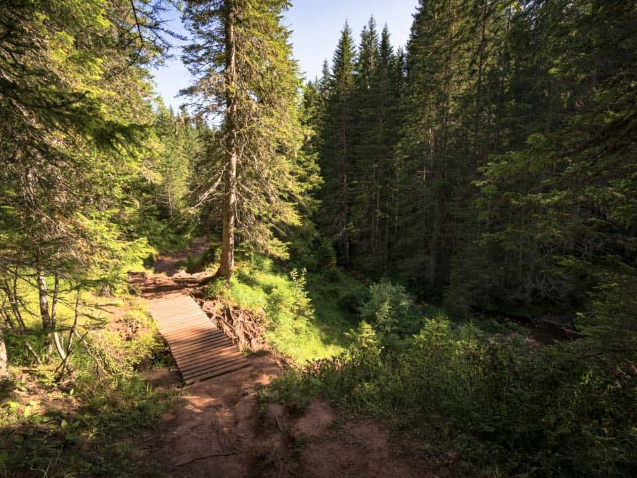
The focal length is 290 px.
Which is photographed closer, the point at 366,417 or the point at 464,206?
the point at 366,417

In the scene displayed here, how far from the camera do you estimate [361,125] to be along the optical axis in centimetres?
2747

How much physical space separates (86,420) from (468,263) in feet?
68.6

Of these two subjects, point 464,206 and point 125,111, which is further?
point 464,206

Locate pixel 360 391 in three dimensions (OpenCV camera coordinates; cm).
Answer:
(97, 356, 687)

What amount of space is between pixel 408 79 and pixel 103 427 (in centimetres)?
3030

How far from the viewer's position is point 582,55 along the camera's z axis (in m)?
5.62

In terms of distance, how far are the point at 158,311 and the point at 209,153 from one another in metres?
7.38

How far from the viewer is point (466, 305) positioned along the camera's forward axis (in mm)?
19998

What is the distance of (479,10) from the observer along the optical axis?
6840mm

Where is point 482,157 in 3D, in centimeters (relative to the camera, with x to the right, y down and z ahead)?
(1196, -598, 2202)

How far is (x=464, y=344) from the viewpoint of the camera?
884 cm

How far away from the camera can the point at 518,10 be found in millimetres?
6115

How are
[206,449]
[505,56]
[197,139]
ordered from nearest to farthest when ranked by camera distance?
1. [206,449]
2. [197,139]
3. [505,56]

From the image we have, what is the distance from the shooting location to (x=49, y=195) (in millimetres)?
5246

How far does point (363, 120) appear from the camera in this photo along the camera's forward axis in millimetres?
27955

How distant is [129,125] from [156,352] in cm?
842

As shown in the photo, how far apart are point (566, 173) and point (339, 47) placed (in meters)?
30.5

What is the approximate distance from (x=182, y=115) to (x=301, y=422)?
12.0 metres

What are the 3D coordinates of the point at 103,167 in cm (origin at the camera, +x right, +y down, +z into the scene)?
(-499, -165, 650)

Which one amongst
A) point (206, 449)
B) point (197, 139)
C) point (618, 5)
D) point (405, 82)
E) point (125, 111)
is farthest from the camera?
point (405, 82)

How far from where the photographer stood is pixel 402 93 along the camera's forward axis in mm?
26704
